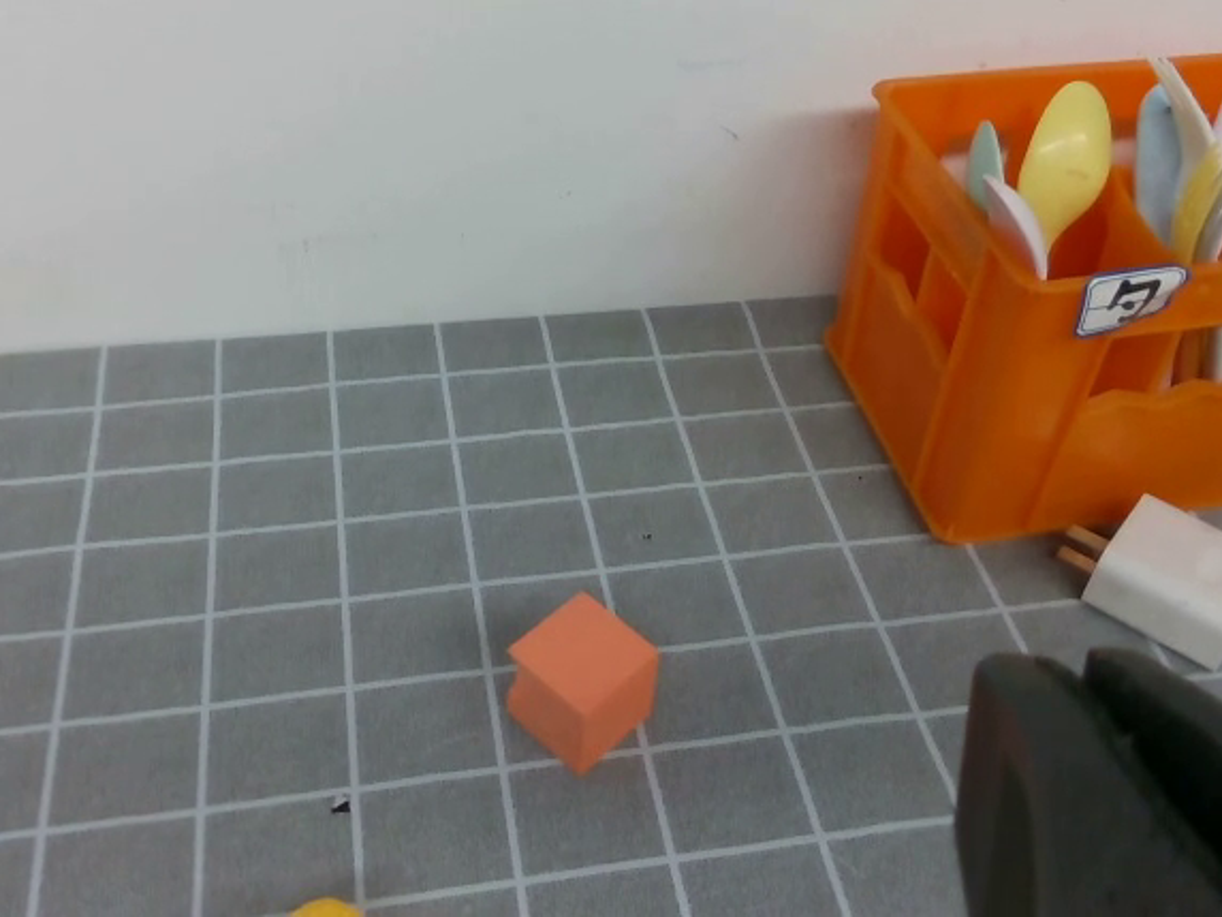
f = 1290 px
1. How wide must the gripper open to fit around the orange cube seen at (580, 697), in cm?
5.0 centimetres
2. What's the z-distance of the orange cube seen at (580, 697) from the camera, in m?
0.420 metres
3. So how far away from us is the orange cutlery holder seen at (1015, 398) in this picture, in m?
0.467 metres
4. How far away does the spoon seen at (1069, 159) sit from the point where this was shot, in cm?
48.5 centimetres
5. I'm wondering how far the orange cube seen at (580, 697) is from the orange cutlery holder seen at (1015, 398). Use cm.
19.2 centimetres
